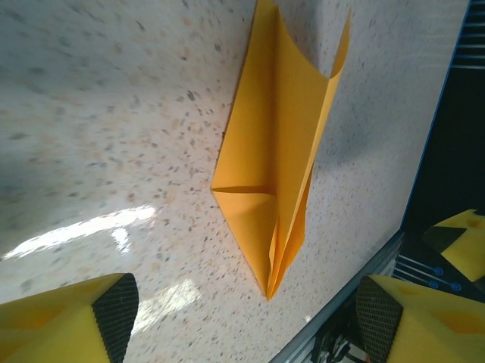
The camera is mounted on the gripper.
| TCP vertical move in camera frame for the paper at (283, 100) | up |
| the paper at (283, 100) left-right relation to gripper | right |
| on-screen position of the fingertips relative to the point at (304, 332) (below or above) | above |
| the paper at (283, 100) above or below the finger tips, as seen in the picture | above |
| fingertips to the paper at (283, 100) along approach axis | 3.4 inches |
